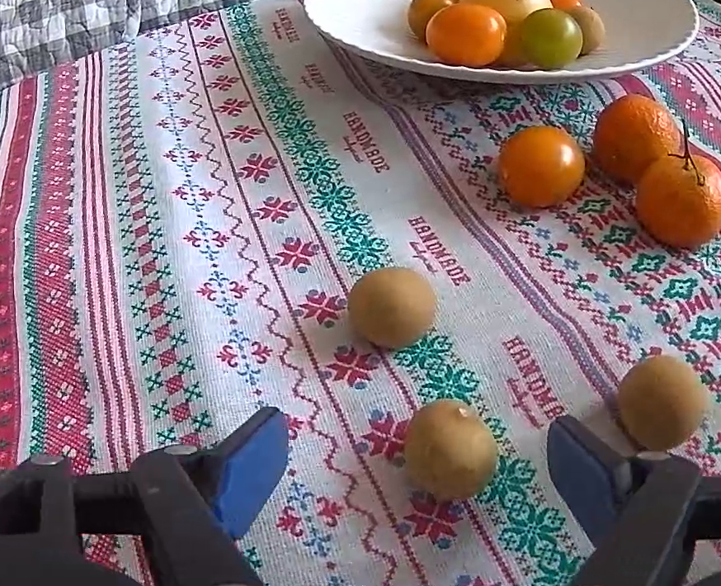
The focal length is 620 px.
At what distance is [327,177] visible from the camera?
0.853ft

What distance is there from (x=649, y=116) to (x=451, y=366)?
132 millimetres

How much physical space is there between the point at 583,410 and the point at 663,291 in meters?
0.06

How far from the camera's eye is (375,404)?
187 millimetres

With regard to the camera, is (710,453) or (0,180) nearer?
(710,453)

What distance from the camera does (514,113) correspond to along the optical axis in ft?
0.89

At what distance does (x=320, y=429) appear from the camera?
18.1 cm

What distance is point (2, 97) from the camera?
1.130ft

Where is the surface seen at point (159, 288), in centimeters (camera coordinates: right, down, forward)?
(-7.4, -0.1, 21.9)

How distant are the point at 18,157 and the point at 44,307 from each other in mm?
133

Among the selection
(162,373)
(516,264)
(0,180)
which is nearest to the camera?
(162,373)

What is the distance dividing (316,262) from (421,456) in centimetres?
9.9

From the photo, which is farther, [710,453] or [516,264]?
[516,264]

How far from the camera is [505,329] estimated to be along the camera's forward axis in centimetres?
19.9

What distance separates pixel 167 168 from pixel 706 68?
28.3cm

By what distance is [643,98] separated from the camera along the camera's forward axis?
227 millimetres

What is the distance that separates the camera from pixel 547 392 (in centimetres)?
18.5

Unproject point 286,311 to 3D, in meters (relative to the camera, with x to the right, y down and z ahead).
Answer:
(-0.026, 0.006, 0.214)

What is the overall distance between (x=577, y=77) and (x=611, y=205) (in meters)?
0.05

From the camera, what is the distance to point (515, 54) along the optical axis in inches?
10.41

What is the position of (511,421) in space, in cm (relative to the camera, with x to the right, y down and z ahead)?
(4.6, 3.9, 18.1)

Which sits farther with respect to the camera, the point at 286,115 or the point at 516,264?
the point at 286,115

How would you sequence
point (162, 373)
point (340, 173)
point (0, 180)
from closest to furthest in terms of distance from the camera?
point (162, 373), point (340, 173), point (0, 180)
